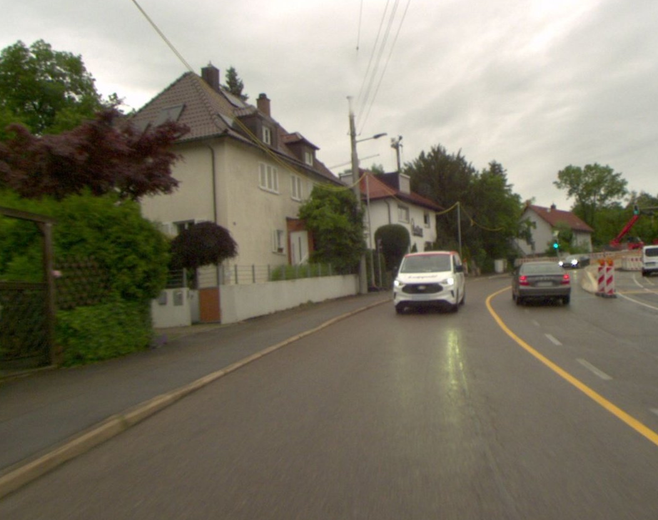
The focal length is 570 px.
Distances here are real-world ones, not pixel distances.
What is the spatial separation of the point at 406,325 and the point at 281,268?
8.23 metres

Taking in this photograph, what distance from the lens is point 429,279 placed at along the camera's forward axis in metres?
18.1

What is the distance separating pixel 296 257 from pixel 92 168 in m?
11.6

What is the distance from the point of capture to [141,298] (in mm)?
11626

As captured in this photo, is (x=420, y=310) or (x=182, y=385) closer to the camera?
(x=182, y=385)

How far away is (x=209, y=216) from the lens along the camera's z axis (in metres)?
23.7

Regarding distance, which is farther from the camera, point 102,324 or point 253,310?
point 253,310

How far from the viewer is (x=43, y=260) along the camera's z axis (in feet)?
35.7

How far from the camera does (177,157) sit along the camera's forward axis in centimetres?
2070

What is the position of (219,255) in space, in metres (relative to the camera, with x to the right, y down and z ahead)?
(-3.78, -0.14, 20.71)

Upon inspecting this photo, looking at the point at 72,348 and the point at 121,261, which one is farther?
the point at 121,261

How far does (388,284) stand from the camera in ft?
105

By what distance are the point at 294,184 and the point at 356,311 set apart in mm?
11514

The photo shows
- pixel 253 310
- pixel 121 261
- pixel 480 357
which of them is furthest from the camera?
pixel 253 310

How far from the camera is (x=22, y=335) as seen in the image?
9328 millimetres

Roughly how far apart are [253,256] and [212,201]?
2.85 m

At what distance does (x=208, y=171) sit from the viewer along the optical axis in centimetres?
2383

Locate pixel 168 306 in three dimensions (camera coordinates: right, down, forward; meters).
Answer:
(-4.54, 1.34, 16.97)

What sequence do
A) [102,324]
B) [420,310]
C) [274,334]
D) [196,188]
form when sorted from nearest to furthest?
[102,324]
[274,334]
[420,310]
[196,188]

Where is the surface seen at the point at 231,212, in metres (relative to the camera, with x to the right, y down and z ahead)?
(-3.79, -1.91, 23.45)

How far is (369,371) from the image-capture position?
9036 mm

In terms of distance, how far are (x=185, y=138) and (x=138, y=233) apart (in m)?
13.5

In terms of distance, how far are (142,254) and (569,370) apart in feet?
26.1
